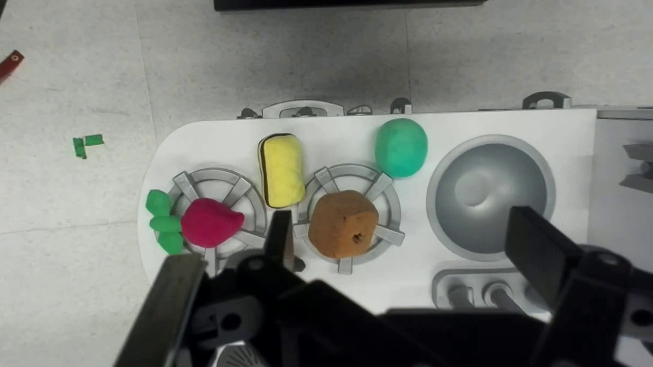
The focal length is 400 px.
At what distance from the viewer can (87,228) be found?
3.243ft

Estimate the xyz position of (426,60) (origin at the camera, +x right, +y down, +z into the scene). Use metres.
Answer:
(0.239, -0.293, 0.937)

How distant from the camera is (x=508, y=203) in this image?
0.529 meters

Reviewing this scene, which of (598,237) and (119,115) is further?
(119,115)

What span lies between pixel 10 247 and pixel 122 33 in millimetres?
601

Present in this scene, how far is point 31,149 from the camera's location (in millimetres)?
956

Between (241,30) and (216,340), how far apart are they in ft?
2.996

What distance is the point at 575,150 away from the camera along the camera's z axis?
50.9 cm

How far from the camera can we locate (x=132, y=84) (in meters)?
0.931

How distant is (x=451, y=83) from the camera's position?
3.101 feet

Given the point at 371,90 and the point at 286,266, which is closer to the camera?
the point at 286,266

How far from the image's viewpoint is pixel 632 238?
1.405 feet

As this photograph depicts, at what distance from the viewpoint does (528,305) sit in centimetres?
52.1

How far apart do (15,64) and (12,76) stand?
0.029 metres

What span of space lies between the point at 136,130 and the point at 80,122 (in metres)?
0.131

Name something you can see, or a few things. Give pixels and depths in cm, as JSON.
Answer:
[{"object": "burner", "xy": [215, 174], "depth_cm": 51.6}, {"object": "brown plushie", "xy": [342, 224], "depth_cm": 46.0}, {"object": "green plushie", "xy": [401, 147], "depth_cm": 48.1}, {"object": "white counter", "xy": [334, 140], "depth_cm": 51.3}, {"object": "sink", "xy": [498, 204], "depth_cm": 53.2}, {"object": "pink plushie", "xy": [210, 223], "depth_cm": 48.2}]

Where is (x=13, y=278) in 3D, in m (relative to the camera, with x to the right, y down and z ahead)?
(-0.789, 0.240, 1.012)

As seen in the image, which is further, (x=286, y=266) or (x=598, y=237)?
(x=598, y=237)
